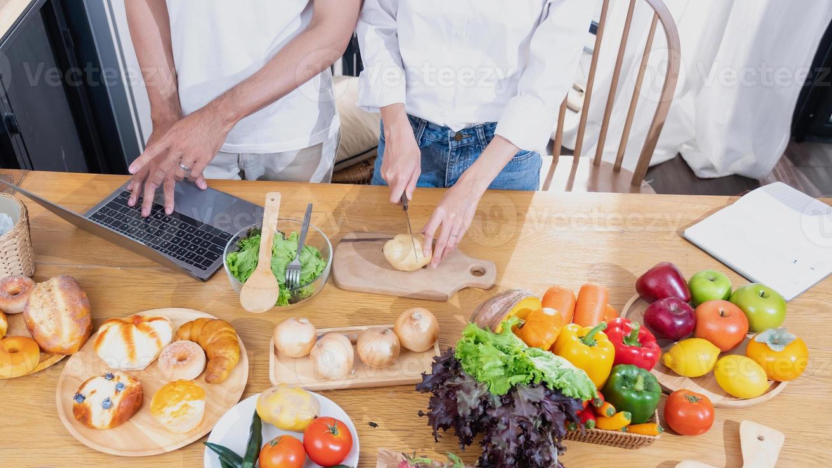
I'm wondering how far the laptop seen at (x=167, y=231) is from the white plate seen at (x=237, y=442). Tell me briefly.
My estimate is 45 cm.

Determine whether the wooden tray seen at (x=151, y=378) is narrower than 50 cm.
Yep

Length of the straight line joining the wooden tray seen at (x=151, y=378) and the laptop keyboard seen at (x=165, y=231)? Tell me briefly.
30 cm or so.

